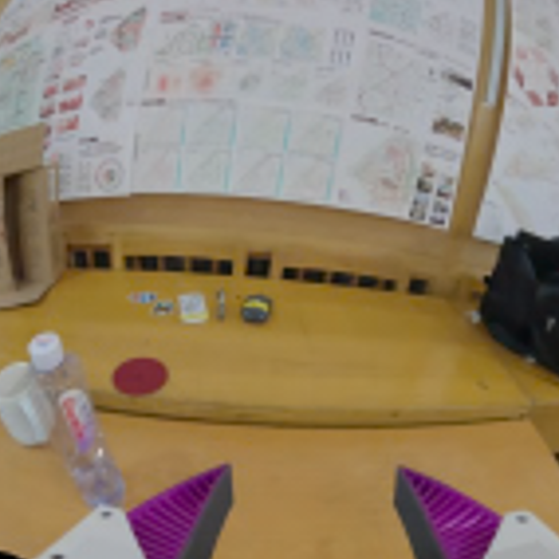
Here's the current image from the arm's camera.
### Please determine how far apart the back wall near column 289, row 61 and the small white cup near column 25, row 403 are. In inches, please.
32.8 in.

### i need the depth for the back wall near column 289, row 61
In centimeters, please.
69.5 cm.

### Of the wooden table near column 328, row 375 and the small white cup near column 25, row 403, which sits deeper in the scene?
The wooden table.

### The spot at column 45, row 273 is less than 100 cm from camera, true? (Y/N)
Y.

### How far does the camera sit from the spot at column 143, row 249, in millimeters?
864 mm.

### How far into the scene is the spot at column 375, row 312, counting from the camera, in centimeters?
76.5 cm.

